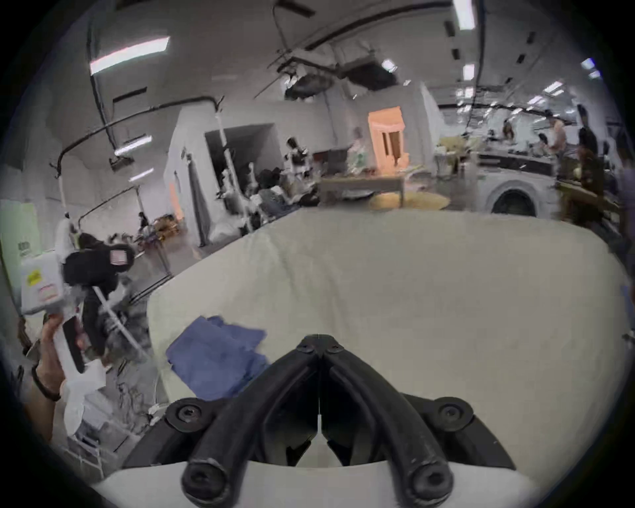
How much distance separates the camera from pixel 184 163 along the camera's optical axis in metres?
2.973

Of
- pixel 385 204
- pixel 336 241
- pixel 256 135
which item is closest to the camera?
pixel 336 241

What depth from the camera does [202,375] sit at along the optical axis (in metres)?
0.233

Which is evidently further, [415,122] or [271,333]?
[415,122]

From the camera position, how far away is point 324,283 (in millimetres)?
467

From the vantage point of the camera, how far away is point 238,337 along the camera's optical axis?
35.4cm

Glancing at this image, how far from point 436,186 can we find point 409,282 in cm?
453.0

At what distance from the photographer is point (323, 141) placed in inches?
203.29

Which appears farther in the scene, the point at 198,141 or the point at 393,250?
the point at 198,141

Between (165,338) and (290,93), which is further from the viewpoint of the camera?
(290,93)

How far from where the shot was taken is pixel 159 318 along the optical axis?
0.452 meters

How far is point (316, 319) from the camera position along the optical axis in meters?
0.361

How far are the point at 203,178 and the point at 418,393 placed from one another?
4.219 m

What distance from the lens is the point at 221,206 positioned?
3501 millimetres

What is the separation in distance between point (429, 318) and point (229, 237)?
11.167 feet

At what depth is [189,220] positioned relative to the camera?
351.1 centimetres

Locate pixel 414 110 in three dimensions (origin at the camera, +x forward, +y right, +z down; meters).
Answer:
(3.942, 2.822, -4.167)

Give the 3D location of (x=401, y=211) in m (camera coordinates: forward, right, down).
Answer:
(0.884, 0.426, -0.220)

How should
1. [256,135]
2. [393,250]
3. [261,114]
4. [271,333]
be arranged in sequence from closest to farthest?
[271,333], [393,250], [261,114], [256,135]

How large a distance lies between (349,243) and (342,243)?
0.96 inches

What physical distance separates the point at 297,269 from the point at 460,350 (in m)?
0.457

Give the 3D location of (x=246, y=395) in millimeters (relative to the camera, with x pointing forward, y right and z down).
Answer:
(57, -28, 55)

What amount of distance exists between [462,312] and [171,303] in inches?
32.80
